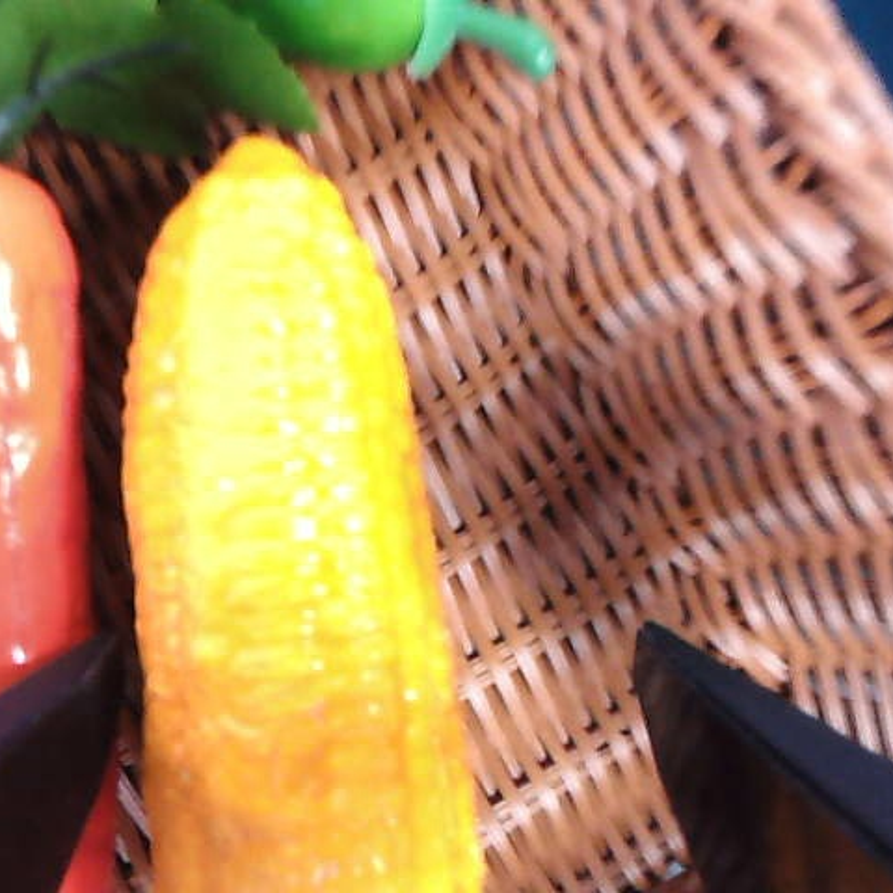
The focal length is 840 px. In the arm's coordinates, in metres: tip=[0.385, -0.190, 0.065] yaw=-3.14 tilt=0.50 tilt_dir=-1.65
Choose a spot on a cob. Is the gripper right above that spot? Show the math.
Cob: at (371, 784)
Spot straight below the gripper: (389, 650)
Offset right in the image ~ -0.003 m
Offset up in the image ~ -0.016 m
Image right, in the arm's axes = (cos(yaw), sin(yaw)) = (cos(-3.14), sin(-3.14)) = (-1.000, -0.002)
Image up, in the arm's axes = (-sin(yaw), cos(yaw)) = (0.002, -1.000)
Move = offset right * image right + offset up * image up = -0.003 * (-1.000, -0.002) + (-0.016) * (0.002, -1.000) = (0.003, 0.016) m
New position = tip + move = (0.385, -0.190) + (0.003, 0.016) = (0.388, -0.174) m
Length of the move = sqrt(0.003**2 + 0.016**2) = 0.016 m
Lined up (within 0.02 m)? 0.016 < 0.02, so yes
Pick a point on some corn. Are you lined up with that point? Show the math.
Corn: at (278, 560)
Spot straight below the gripper: (389, 650)
Offset right in the image ~ -0.015 m
Offset up in the image ~ 0.013 m
Image right, in the arm's axes = (cos(yaw), sin(yaw)) = (cos(-3.14), sin(-3.14)) = (-1.000, -0.002)
Image up, in the arm's axes = (-sin(yaw), cos(yaw)) = (0.002, -1.000)
Move = offset right * image right + offset up * image up = -0.015 * (-1.000, -0.002) + 0.013 * (0.002, -1.000) = (0.015, -0.013) m
New position = tip + move = (0.385, -0.190) + (0.015, -0.013) = (0.400, -0.203) m
Length of the move = sqrt(0.015**2 + (-0.013)**2) = 0.01985 m
Lined up (within 0.02 m)? 0.01985 < 0.02, so yes
